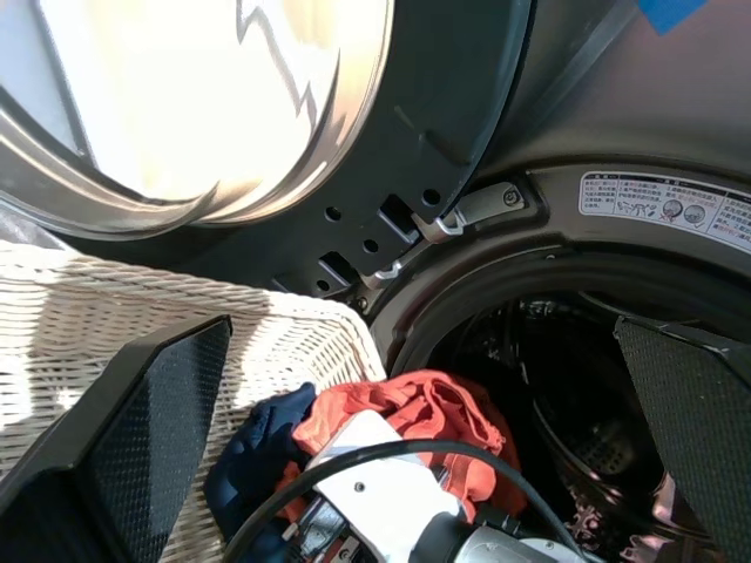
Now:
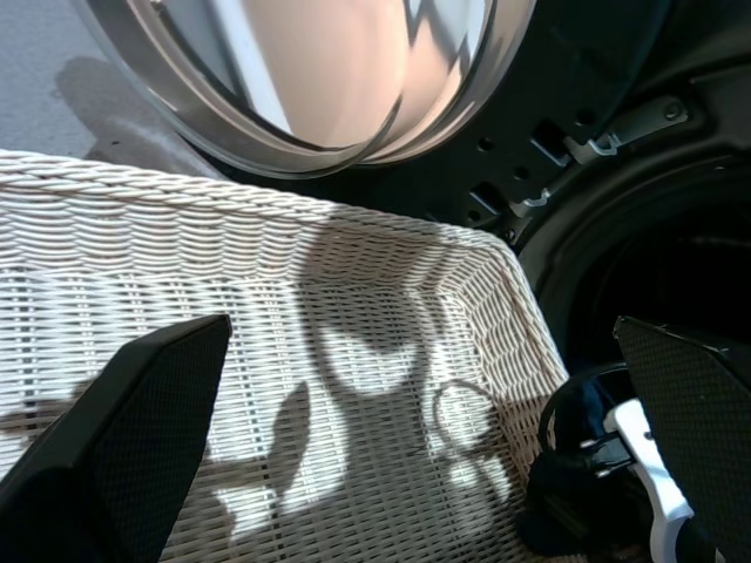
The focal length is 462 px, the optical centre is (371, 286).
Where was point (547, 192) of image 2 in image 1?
[398, 264]
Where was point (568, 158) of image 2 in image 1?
[416, 234]
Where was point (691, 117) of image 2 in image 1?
[527, 206]
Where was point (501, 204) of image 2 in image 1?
[352, 275]
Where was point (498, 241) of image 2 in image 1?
[349, 311]
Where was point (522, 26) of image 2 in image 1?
[368, 98]
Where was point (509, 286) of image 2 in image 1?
[359, 359]
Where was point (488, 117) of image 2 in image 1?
[336, 186]
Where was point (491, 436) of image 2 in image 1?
hidden
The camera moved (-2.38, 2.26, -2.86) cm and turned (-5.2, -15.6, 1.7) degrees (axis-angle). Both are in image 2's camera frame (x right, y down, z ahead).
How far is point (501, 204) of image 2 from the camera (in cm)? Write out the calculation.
Match in image 1: (352, 275)
Lens distortion: small
Without the rotation = (352, 275) rotated by (5.2, 15.6, -1.7) degrees = (479, 230)
Parallax in y = 230 - 204 = 26 px
Pixels from centre = 230 - 286 = -56 px
Depth = (focal length × move down - pixels from centre × move ahead) / parallax = (462 × 2.26 - (-56) × (-2.86)) / 26 = (1044.12 - 160.16) / 26 = 883.96 / 26 = 34.0 cm
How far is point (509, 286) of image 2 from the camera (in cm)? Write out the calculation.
Match in image 1: (359, 359)
Lens distortion: small
Without the rotation = (359, 359) rotated by (5.2, 15.6, -1.7) degrees = (488, 316)
Parallax in y = 316 - 286 = 30 px
Pixels from centre = 316 - 286 = 30 px
Depth = (focal length × move down - pixels from centre × move ahead) / parallax = (462 × 2.26 - 30 × (-2.86)) / 30 = (1044.12 - (-85.8)) / 30 = 1129.92 / 30 = 37.7 cm
